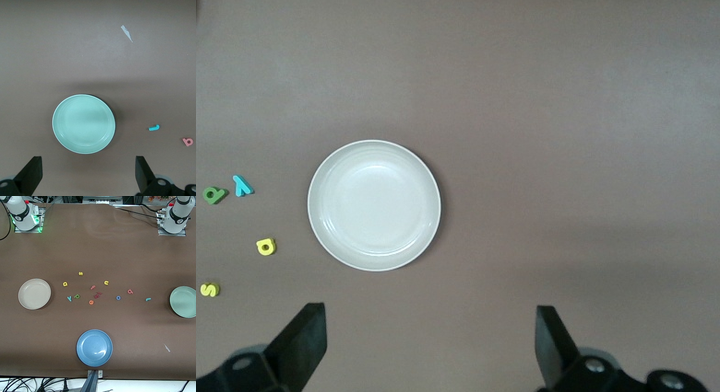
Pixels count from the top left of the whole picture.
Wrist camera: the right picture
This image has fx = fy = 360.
What is the forward (approach-axis) distance from the jaw tips to the beige plate seen at (374, 205)?
about 0.386 m
hmm, the beige plate seen at (374, 205)... left of my hand or right?
left
